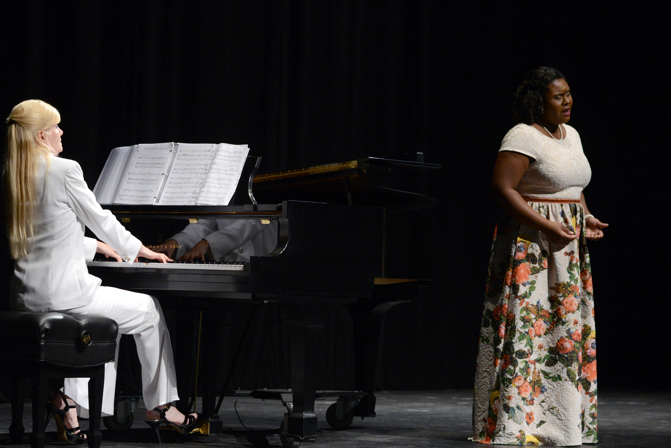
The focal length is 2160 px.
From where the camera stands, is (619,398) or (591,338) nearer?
(591,338)

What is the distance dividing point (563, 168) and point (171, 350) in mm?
1629

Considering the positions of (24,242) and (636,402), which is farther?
(636,402)

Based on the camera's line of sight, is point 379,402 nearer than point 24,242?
No

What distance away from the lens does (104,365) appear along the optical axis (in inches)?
302

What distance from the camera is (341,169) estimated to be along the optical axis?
8.52m

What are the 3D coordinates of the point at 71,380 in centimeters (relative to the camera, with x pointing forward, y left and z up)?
(801, 98, -58)

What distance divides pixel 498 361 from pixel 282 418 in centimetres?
251

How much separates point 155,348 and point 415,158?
3.02 m

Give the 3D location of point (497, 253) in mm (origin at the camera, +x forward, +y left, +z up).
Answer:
(8378, -628, -116)

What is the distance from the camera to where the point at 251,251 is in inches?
319

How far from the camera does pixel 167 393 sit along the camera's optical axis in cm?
804

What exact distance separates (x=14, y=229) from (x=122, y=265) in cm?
67

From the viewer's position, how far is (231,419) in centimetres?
1020

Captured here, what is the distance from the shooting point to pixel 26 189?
24.8ft

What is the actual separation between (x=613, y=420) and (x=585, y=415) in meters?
2.34

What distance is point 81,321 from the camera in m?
7.38

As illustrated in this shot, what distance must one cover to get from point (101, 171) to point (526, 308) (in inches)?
129

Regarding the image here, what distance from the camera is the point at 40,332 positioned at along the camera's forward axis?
713 centimetres

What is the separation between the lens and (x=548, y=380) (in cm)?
815

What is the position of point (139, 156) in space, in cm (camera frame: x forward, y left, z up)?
(862, 78, 27)
